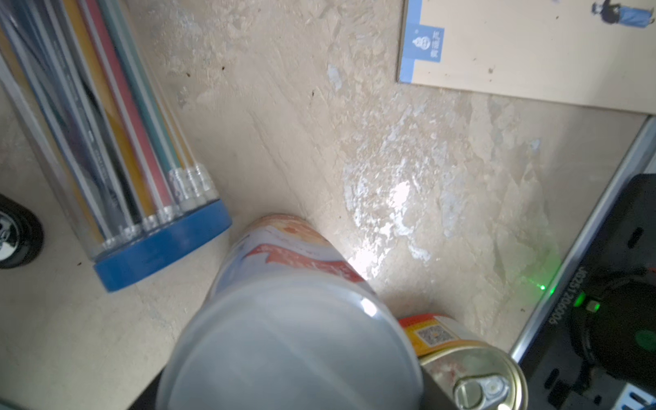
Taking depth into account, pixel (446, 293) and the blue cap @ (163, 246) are 0.18 m apart.
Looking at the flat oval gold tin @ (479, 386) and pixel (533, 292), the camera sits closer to the flat oval gold tin @ (479, 386).
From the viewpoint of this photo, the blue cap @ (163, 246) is 0.10 m away.
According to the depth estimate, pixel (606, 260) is 0.22 m from the camera.
